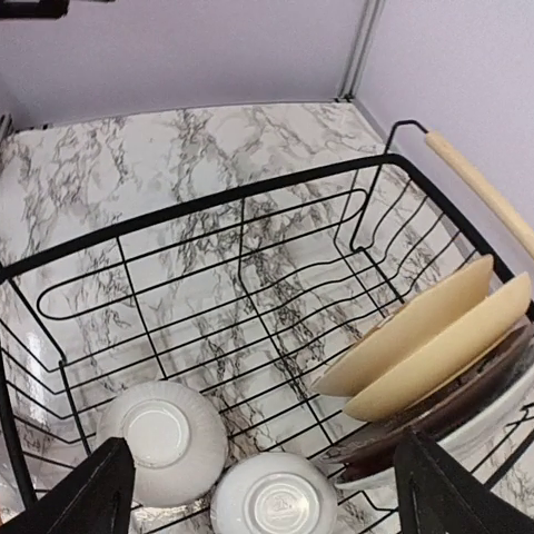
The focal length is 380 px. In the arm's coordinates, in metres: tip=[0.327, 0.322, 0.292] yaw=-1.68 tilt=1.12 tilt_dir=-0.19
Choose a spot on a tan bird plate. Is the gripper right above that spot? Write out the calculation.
Tan bird plate: at (433, 310)
Spot straight below the gripper: (219, 494)
Error right in the image ≈ 0.129 m
Error up in the image ≈ 0.100 m
Image right, in the arm's axes = (cos(yaw), sin(yaw)) = (cos(-1.68), sin(-1.68)) = (-0.109, -0.994)
Image up, in the arm's axes = (-sin(yaw), cos(yaw)) = (0.994, -0.109)
Move = error right · image right + error up · image up = 0.129 · (-0.109, -0.994) + 0.100 · (0.994, -0.109) = (0.085, -0.139) m
Goal = tip + move = (0.327, 0.322) + (0.085, -0.139) = (0.412, 0.183) m
Length of the move = √(0.085² + (-0.139)²) = 0.163 m
Lined up (within 0.02 m)? 0.163 ≥ 0.02, so no
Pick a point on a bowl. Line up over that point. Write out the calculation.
Bowl: at (170, 427)
Spot straight below the gripper: (219, 494)
Error right in the image ≈ -0.041 m
Error up in the image ≈ 0.049 m
Image right, in the arm's axes = (cos(yaw), sin(yaw)) = (cos(-1.68), sin(-1.68)) = (-0.109, -0.994)
Image up, in the arm's axes = (-sin(yaw), cos(yaw)) = (0.994, -0.109)
Move = error right · image right + error up · image up = -0.041 · (-0.109, -0.994) + 0.049 · (0.994, -0.109) = (0.053, 0.035) m
Goal = tip + move = (0.327, 0.322) + (0.053, 0.035) = (0.380, 0.357) m
Length of the move = √(0.053² + 0.035²) = 0.064 m
Lined up before moving (within 0.02 m)? 0.064 ≥ 0.02, so no
